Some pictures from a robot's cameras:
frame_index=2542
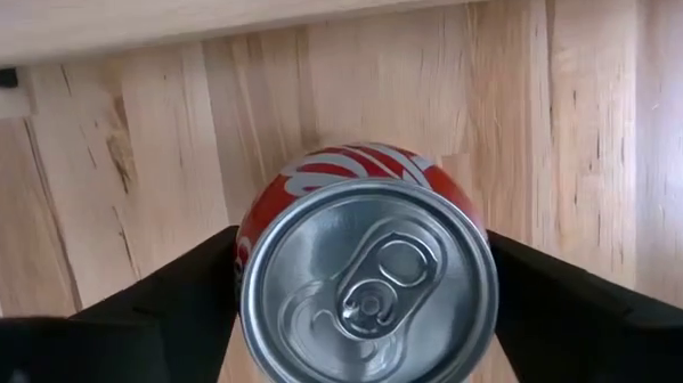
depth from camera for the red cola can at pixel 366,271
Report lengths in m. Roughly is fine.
0.08
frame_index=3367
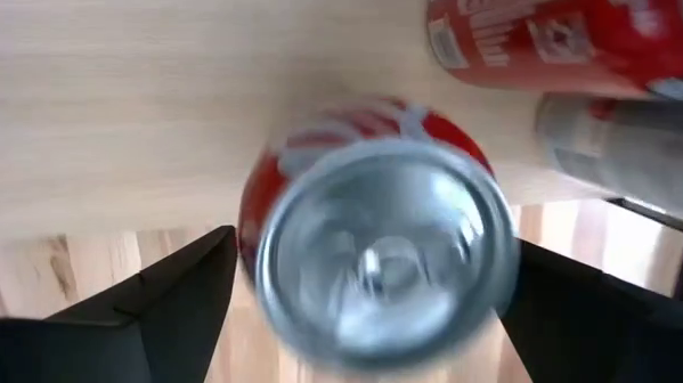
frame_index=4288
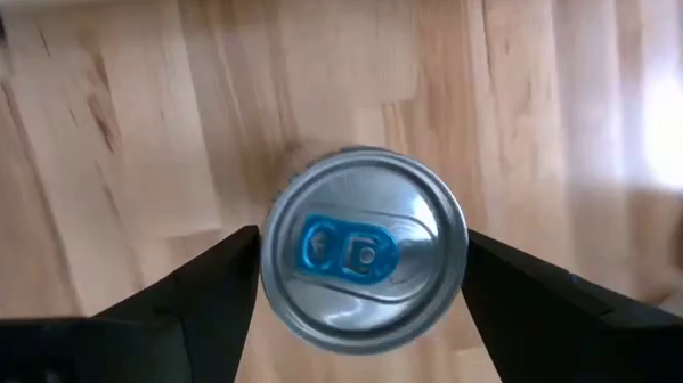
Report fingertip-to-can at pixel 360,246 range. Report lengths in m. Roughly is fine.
0.02
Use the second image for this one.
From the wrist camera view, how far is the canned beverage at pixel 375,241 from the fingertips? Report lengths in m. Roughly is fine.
0.03
